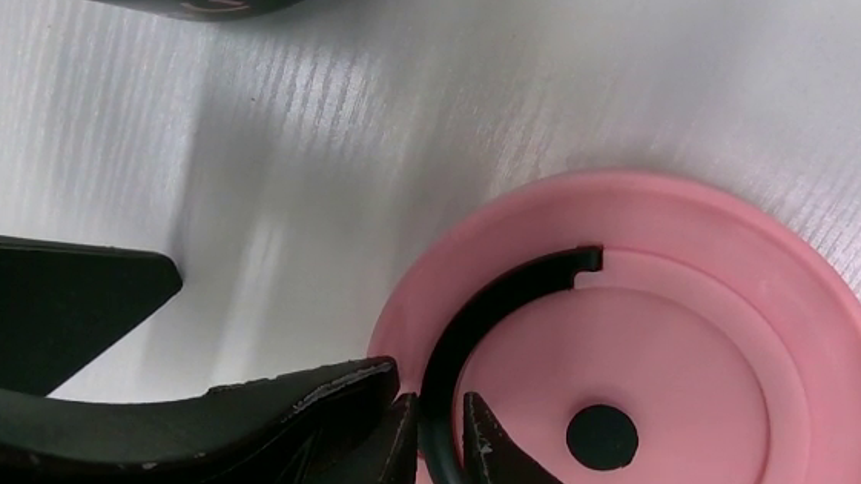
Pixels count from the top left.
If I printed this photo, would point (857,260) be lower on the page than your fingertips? No.
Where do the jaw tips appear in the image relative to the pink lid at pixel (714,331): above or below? Below.
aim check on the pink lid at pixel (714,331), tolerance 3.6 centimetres No.
